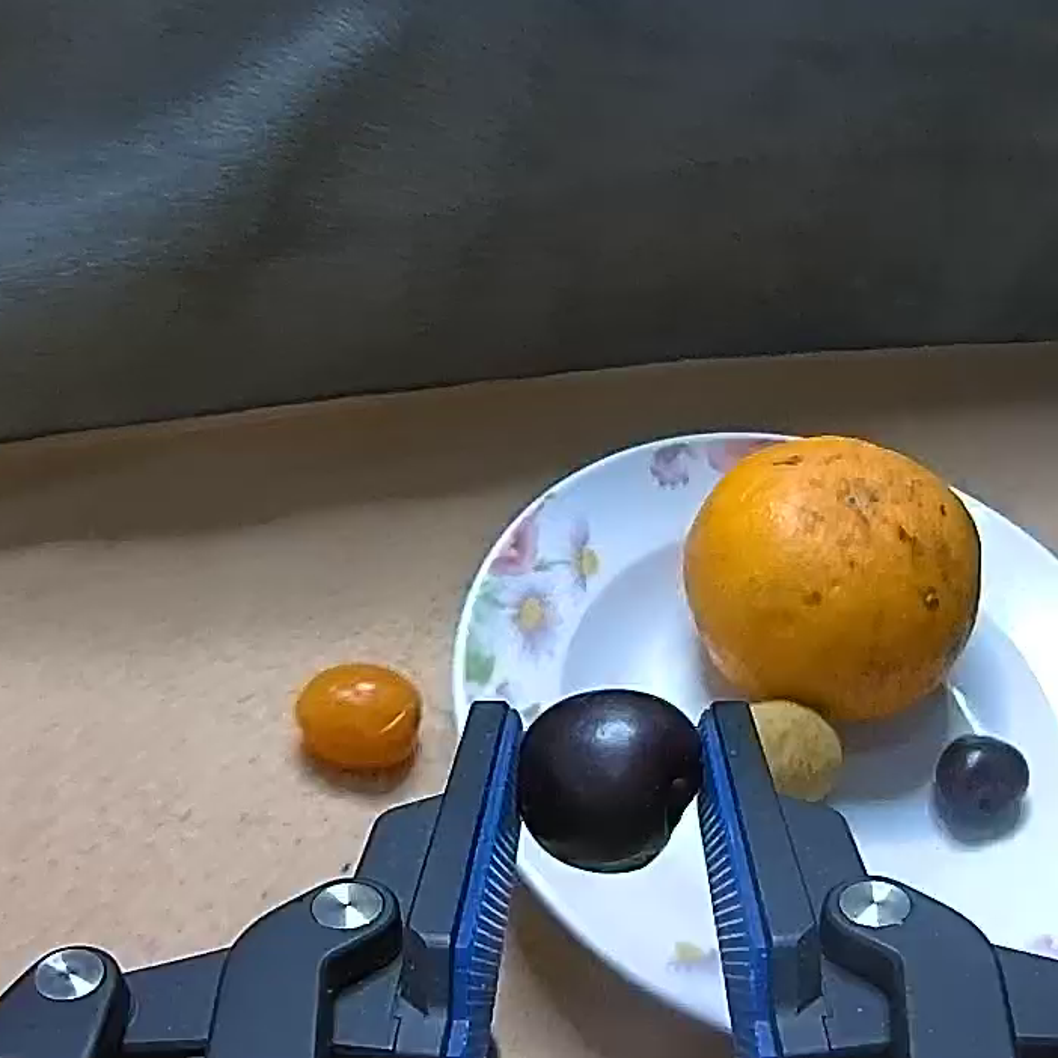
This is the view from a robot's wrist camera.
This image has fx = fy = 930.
**Question:** If only a small patch of counter is free, is the orange fruit at (834,559) the worse one to put there rather than the small orange tomato at (356,716)?
**Answer:** Yes

**Question:** Would making a life-size cutout of the small orange tomato at (356,716) as large as the orange fruit at (834,559) really is require scaling it up?
**Answer:** Yes

**Question:** With y pointing up, when moving the mouse from the grey blanket-covered bulk at (323,70) to the orange fruit at (834,559), is the vertical offset negative or positive?
**Answer:** Negative

**Question:** Poking the small orange tomato at (356,716) so it moves toward the image's vertical centre line: left or right side?
**Answer:** Left

**Question:** Would the small orange tomato at (356,716) have to move leftward in the picture to reach its centre?
**Answer:** No

